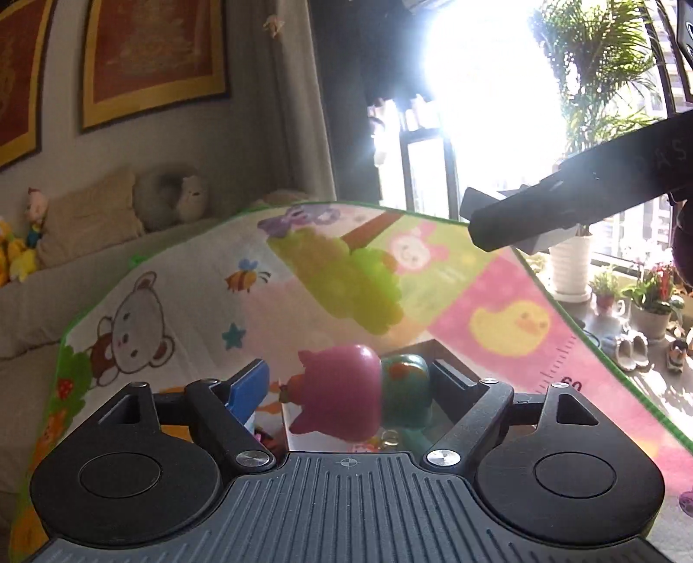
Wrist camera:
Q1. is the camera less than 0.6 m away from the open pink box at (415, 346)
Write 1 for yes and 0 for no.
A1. 1

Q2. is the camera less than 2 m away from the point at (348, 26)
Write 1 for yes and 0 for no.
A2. 1

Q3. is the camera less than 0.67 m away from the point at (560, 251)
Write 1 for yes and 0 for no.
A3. 0

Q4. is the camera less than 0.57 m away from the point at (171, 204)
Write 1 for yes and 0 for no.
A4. 0

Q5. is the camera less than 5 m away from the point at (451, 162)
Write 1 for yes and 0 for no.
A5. 1

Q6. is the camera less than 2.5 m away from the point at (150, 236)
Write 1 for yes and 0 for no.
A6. 1

